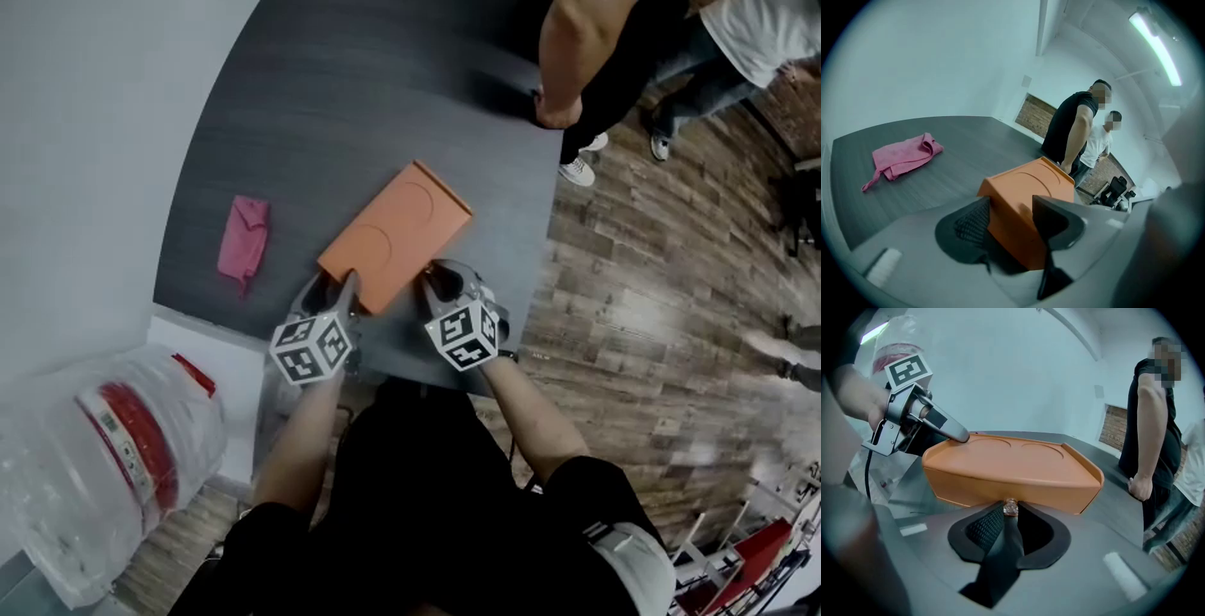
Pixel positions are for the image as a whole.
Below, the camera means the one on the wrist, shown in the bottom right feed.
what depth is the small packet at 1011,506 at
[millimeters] Roughly 104 mm.
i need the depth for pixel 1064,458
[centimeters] 14.6 cm.
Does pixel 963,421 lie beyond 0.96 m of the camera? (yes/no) no
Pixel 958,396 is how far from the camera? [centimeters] That's 42.1 cm.
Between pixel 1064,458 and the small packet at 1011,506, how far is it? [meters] Close to 0.118 m.
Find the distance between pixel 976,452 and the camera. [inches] 5.1 in.
